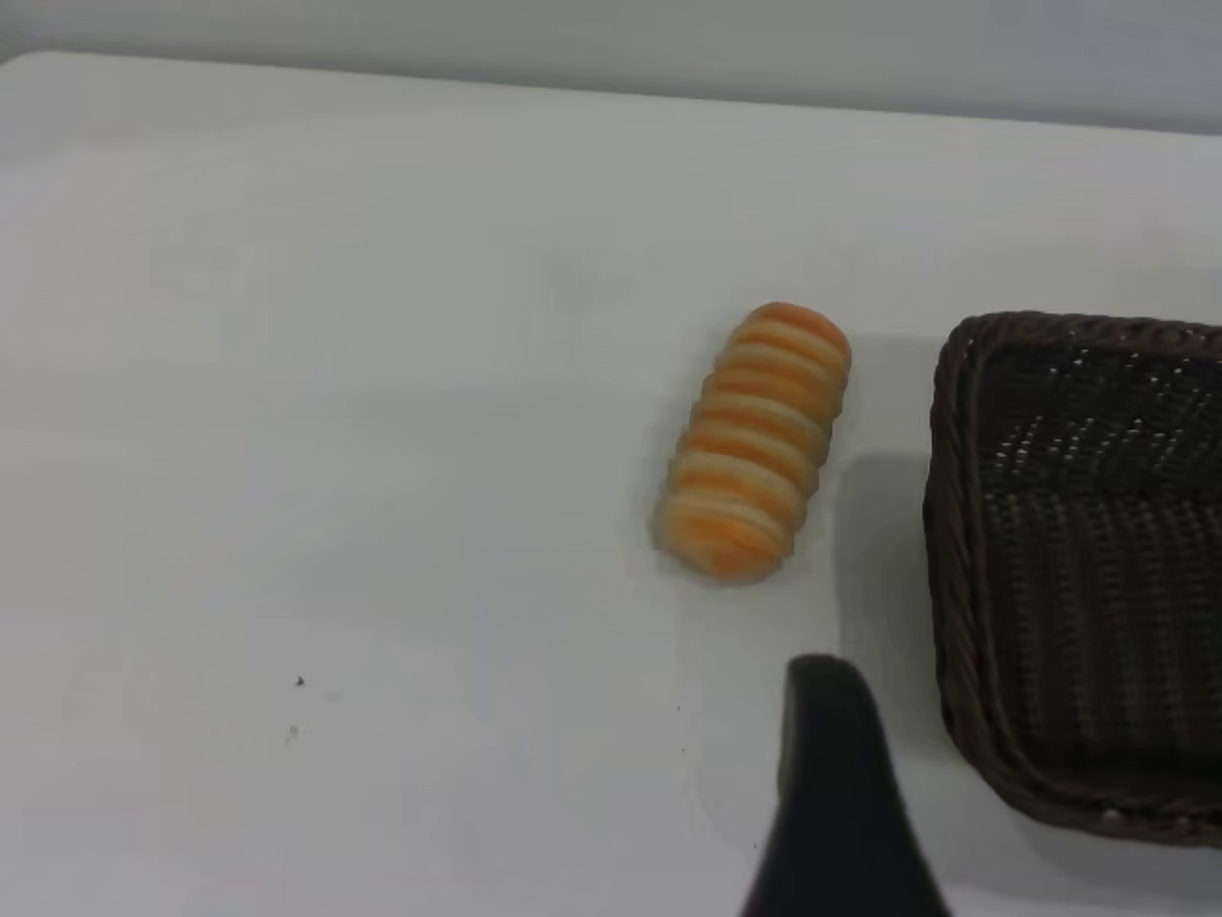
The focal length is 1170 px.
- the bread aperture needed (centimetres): 6.5
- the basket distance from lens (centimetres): 52.8
